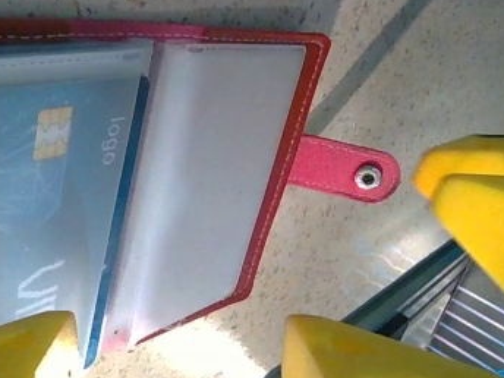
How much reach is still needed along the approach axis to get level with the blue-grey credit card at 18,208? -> In the gripper's forward direction, the gap from the tips to the blue-grey credit card at 18,208 measures 1.1 in.
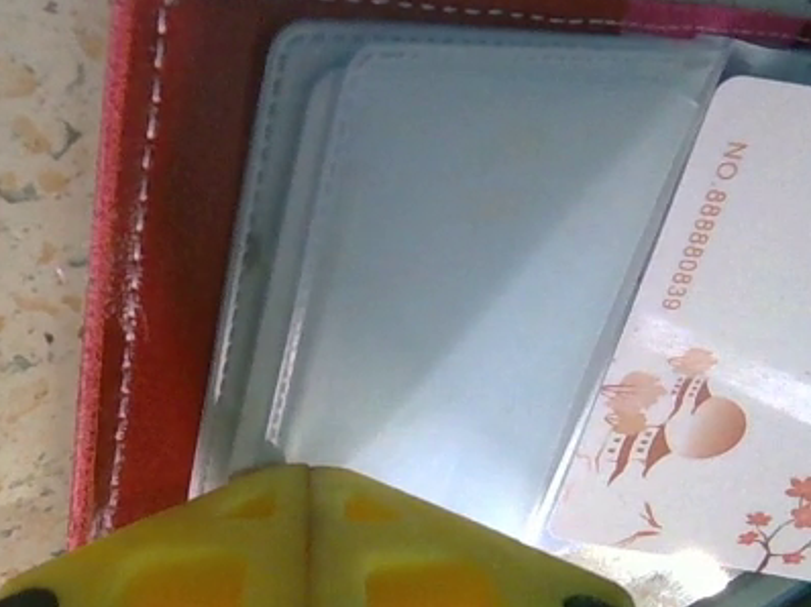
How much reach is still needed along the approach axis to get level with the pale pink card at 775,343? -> In the gripper's forward direction, the gap from the tips to the pale pink card at 775,343 measures 1.1 in.
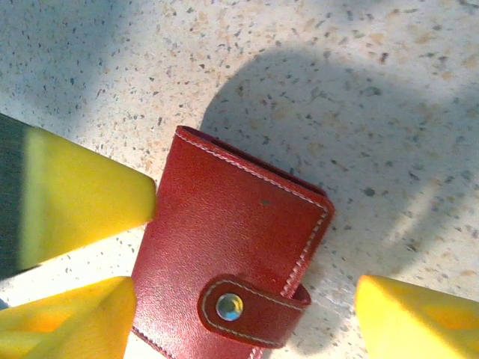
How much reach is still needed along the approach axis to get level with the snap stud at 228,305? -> In the gripper's forward direction, the gap from the tips to the snap stud at 228,305 measures 0.3 in.
